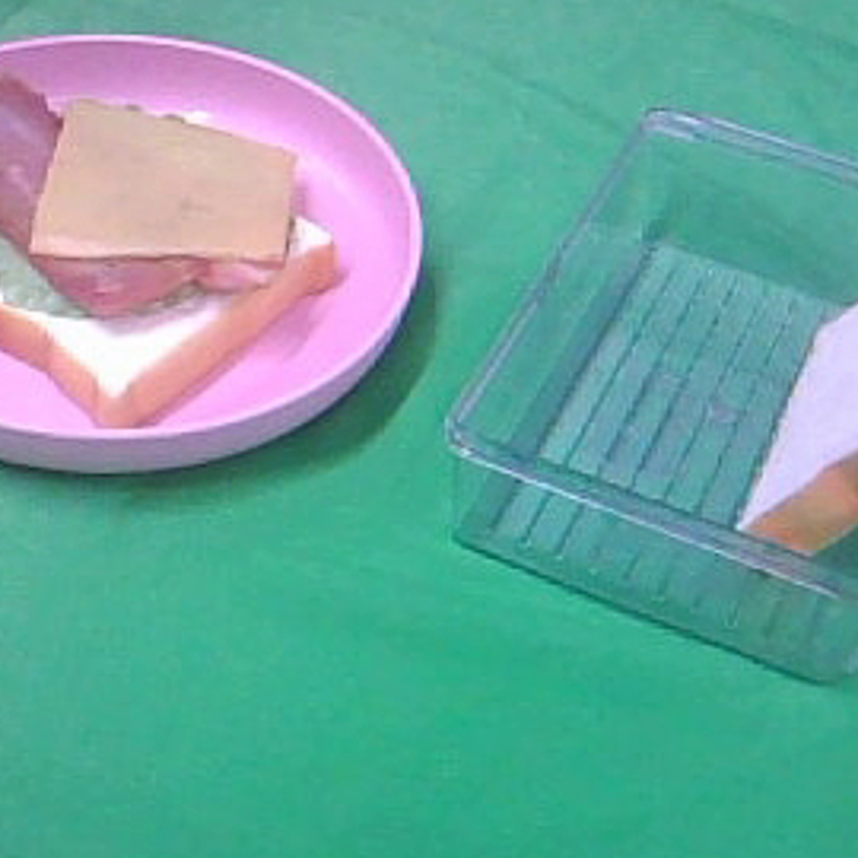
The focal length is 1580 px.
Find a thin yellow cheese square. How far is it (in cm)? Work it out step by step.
Location: (141, 189)
Endpoints: (50, 174), (289, 211)
Size in the image = √((289 - 50)² + (211 - 174)²) = 242 px
Real size ≈ 7.8 cm
Distance from the camera = focal length · real size / size in the image = 1580 · 7.8 / 242 = 50.9 cm
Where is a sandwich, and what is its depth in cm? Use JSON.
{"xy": [106, 239], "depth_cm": 50.0}
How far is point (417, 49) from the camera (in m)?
0.656
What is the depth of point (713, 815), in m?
0.421
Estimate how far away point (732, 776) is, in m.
0.430
